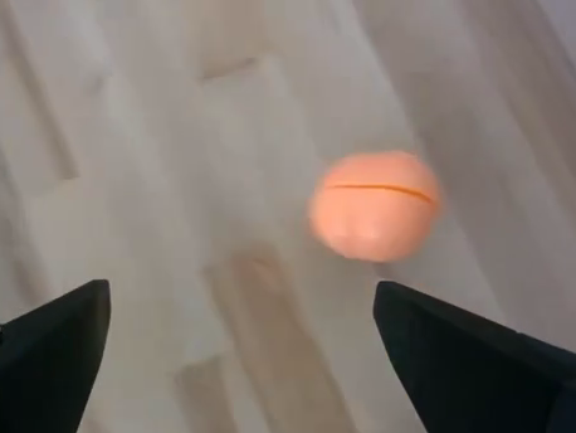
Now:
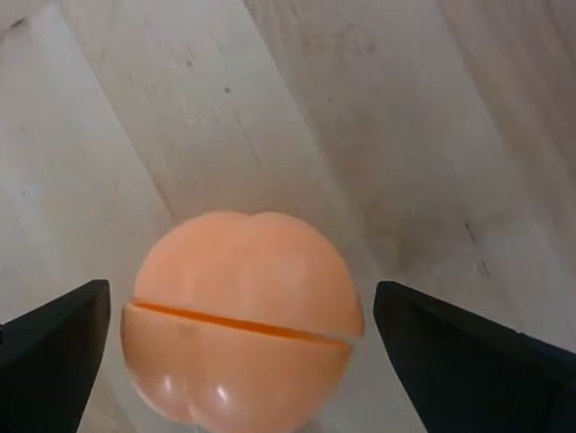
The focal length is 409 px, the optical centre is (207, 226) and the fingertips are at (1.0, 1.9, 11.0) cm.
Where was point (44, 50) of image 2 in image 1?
[264, 76]
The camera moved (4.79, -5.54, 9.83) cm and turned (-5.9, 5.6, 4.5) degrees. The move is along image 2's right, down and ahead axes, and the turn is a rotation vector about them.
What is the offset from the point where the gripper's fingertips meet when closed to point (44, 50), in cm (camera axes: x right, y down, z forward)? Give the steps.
Match in image 1: (264, 76)
Lens distortion: small
Corrected for the turn = (264, 76) rotated by (5.9, -5.6, -4.5) degrees = (211, 25)
Shift in x = 211 - 44 = 167 px
Pixels from centre = 211 - 207 = 4 px
Depth = (focal length * move right - pixels from centre * move ahead) / shift = (409 * 4.79 - 4 * 9.83) / 167 = (1959.11 - 39.32) / 167 = 1919.79 / 167 = 11.5 cm
Right of the camera = (x - centre x) * depth / focal length = (44 - 207) * 11.5 / 409 = -4.6 cm
Down from the camera = (y - centre y) * depth / focal length = (50 - 226) * 11.5 / 409 = -4.9 cm
Offset = (right, down, depth) - fingertips = (-4.6, -4.9, 11.5) - (1.0, 1.9, 11.0) = (-5.6, -6.8, 0.5) cm
If I closed now, would that point be between the fingertips? no
